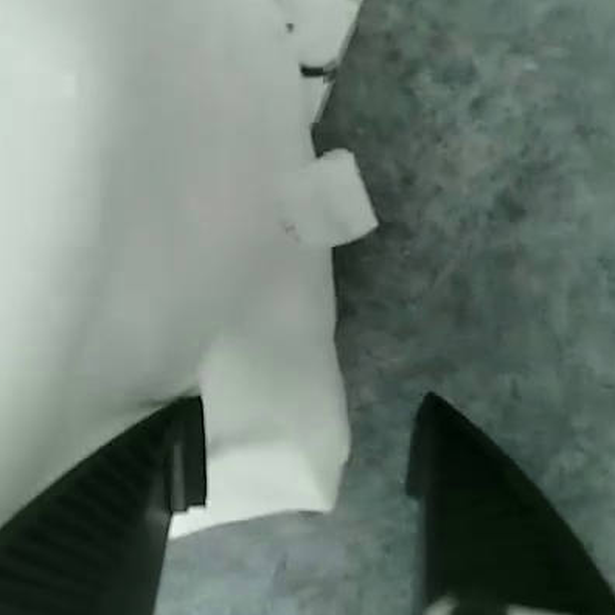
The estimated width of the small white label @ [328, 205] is 0.7 inches.
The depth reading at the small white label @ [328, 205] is 5.3 inches.
